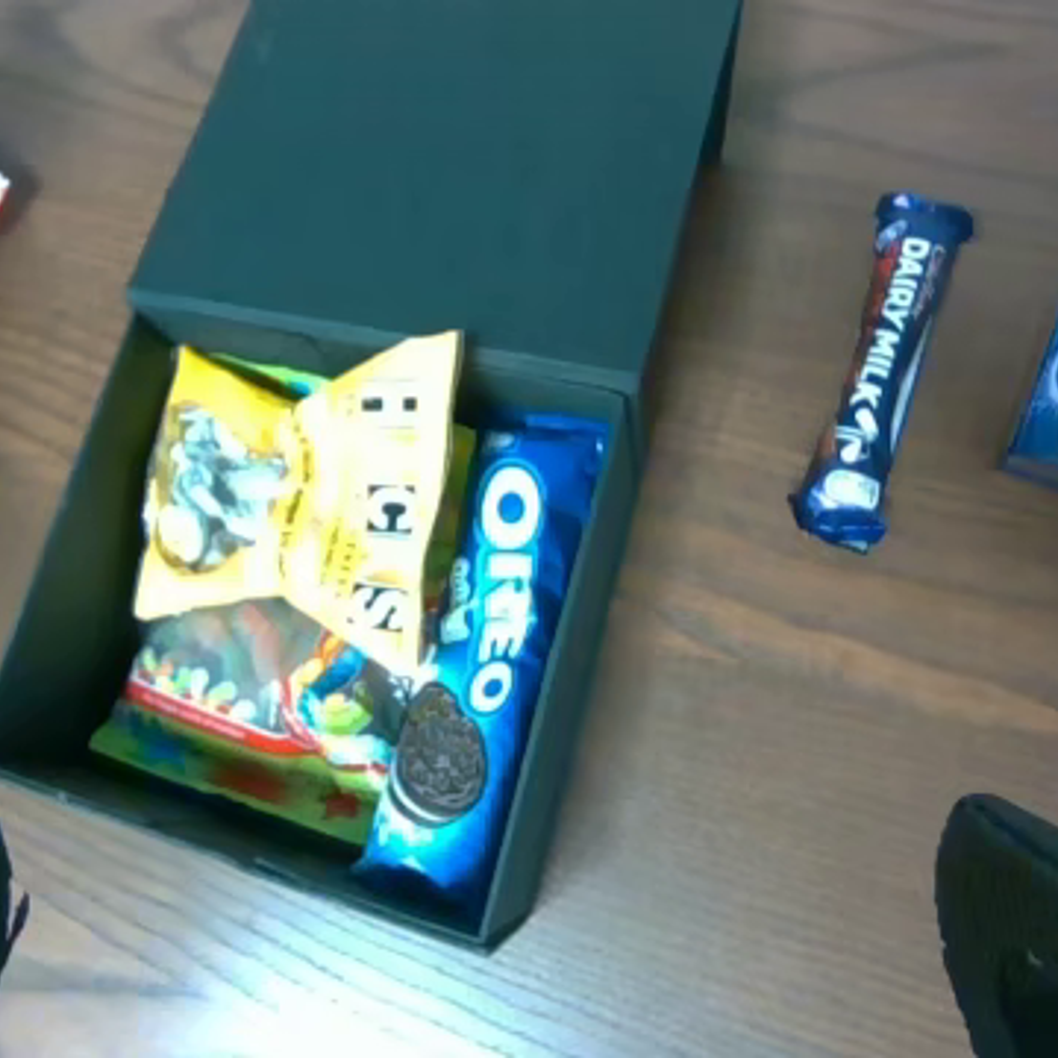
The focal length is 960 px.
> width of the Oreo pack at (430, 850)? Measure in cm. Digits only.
3.8
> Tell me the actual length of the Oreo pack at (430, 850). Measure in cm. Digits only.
16.9
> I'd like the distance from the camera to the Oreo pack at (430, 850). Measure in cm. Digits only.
31.1
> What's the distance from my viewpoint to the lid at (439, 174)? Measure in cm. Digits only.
35.2
